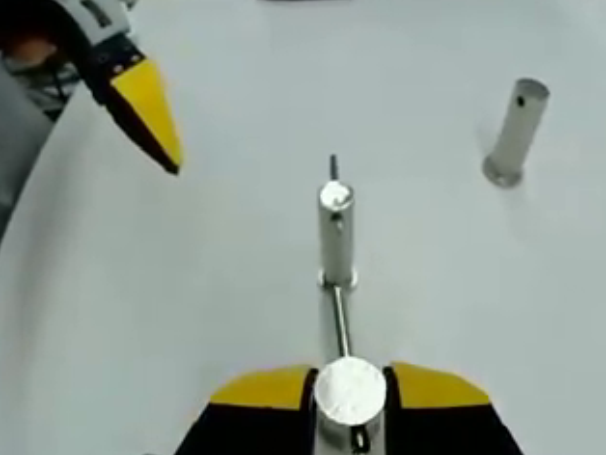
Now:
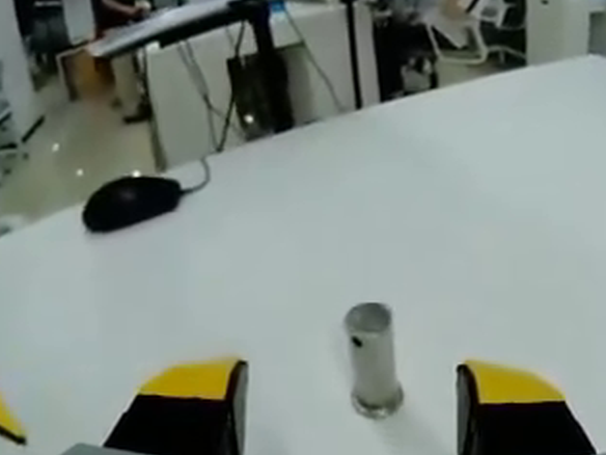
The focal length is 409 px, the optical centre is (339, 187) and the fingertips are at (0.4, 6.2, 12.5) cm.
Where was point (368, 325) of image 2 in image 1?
[532, 91]
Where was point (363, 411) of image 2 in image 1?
[490, 176]
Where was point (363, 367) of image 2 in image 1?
[510, 132]
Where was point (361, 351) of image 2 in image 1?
[519, 112]
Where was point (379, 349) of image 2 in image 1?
[528, 121]
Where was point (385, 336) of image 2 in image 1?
[539, 108]
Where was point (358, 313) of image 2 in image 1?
[525, 82]
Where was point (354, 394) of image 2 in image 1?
[487, 158]
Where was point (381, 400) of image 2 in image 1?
[508, 171]
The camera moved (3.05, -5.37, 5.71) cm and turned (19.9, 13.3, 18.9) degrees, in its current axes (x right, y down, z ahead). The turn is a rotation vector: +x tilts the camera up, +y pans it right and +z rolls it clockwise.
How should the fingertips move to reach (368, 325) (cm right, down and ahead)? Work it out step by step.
Match in image 1: (532, 91)
Lens distortion: too large to triangulate
Depth by eye ≈ 15.3 cm
Right of the camera ≈ 1.2 cm
Down from the camera ≈ 5.4 cm
From the fingertips = (right, down, depth) - fingertips = (1.2, 5.4, 15.3) - (0.4, 6.2, 12.5) = (0.8, -0.8, 2.8) cm
Between the fingers? no
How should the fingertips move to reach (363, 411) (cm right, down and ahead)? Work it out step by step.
Match in image 1: (490, 176)
Lens distortion: too large to triangulate
Depth by eye ≈ 18.0 cm
Right of the camera ≈ 1.2 cm
Down from the camera ≈ 11.1 cm
From the fingertips = (right, down, depth) - fingertips = (1.2, 11.1, 18.0) - (0.4, 6.2, 12.5) = (0.8, 4.9, 5.5) cm
Between the fingers? no
